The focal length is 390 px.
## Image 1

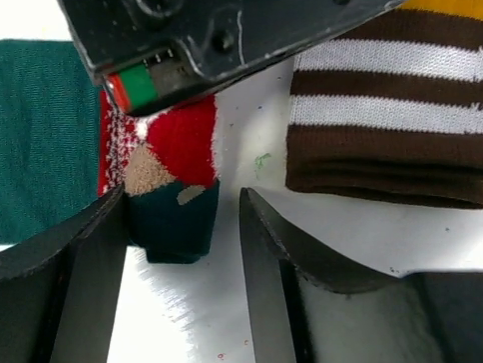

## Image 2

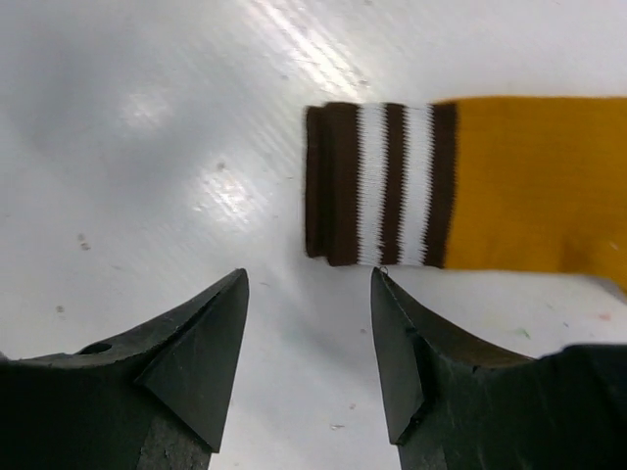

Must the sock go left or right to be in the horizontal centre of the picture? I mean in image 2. left
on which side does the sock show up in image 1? left
